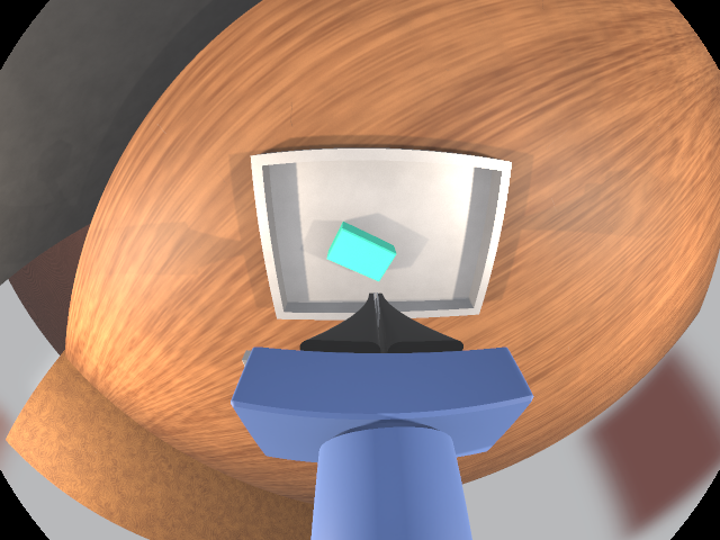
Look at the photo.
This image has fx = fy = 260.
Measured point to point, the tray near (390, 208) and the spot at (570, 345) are 34.5 cm apart.
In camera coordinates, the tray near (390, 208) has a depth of 18.2 cm.
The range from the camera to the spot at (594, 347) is 28.9 cm.
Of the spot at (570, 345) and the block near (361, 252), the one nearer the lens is the block near (361, 252).
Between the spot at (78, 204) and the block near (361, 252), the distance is 88.5 cm.
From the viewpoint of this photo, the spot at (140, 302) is 22.4 cm away.
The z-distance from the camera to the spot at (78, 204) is 40.4 cm.
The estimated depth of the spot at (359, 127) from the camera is 15.6 cm.
